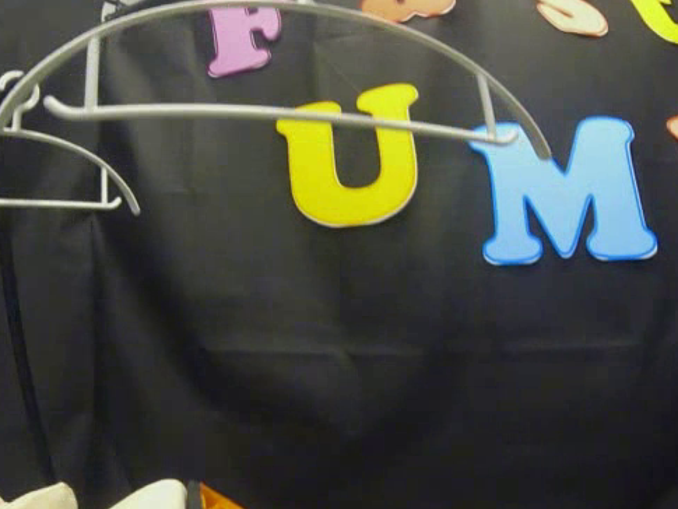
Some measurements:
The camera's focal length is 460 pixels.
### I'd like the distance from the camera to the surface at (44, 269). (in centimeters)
That's 75.5 cm.

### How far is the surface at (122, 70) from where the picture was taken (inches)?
42.0 in.

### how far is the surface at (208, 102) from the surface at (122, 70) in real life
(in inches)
approx 13.6 in

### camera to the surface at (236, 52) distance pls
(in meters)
The depth is 0.992 m.

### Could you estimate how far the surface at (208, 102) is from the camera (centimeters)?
Estimated at 99.2 cm.

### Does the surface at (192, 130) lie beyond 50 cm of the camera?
Yes.

